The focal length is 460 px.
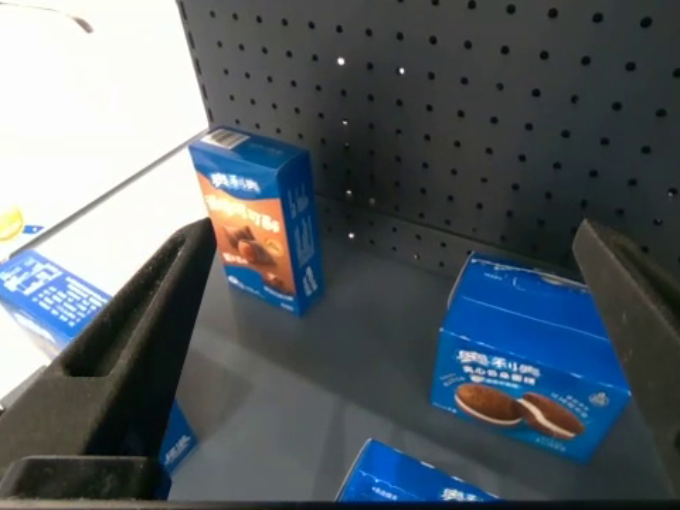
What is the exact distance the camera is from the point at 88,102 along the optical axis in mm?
2080

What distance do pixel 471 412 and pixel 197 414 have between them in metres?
0.203

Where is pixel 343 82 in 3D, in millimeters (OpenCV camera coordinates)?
(4, -140, 379)

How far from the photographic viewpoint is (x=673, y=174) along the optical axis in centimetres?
29.4

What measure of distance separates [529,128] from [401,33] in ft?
0.373

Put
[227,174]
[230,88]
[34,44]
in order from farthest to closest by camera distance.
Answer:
1. [34,44]
2. [230,88]
3. [227,174]

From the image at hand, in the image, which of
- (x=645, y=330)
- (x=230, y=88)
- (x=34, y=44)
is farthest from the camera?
(x=34, y=44)

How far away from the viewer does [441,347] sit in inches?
11.54

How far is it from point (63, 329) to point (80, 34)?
222.0 cm

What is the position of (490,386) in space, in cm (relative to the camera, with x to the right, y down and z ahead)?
(9.9, 8.6, 29.8)

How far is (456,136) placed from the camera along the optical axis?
0.357 m

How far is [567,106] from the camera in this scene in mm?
303

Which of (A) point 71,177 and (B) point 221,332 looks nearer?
(B) point 221,332

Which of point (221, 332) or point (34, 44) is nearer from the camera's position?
point (221, 332)

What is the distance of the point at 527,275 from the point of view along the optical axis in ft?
1.030

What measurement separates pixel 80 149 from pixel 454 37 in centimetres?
218.0

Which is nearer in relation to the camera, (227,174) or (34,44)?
(227,174)

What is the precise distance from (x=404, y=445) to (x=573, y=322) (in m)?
0.141

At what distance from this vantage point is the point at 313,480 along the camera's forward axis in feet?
1.014

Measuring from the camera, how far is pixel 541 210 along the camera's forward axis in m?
0.357

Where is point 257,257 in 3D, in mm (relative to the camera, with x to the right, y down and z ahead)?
(-68, 2, 393)

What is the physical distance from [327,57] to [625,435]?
1.182 feet

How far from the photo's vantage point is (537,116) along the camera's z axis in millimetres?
316
